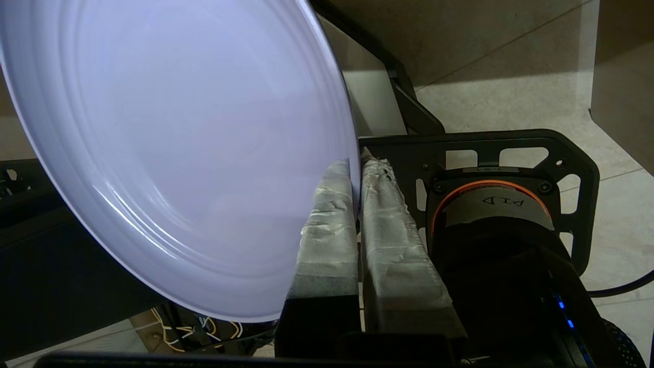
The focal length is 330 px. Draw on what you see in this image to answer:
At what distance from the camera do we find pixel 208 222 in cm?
22.1

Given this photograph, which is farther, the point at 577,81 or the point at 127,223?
the point at 577,81

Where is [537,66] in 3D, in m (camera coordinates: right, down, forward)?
(0.367, -0.205, 0.564)

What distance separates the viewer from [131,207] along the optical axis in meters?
0.230

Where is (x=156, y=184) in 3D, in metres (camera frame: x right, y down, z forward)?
(-0.116, 0.000, 0.225)

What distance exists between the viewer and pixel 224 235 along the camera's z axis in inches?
8.58

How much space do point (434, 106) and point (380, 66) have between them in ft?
0.733

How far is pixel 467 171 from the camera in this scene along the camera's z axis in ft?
0.900

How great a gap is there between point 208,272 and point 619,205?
741 millimetres

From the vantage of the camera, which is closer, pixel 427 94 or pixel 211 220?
pixel 211 220

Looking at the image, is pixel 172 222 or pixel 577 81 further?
pixel 577 81

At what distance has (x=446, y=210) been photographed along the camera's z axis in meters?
0.256

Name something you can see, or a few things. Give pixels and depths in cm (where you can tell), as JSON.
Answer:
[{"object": "floor", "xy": [511, 97], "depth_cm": 60.2}, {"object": "lavender dish", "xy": [174, 153]}]

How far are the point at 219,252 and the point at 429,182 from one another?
0.181m

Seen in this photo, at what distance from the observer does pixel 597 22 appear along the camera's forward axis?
0.505m

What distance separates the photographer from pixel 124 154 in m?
0.218

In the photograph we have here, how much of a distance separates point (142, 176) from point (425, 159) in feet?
0.720

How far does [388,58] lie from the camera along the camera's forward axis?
50.6cm
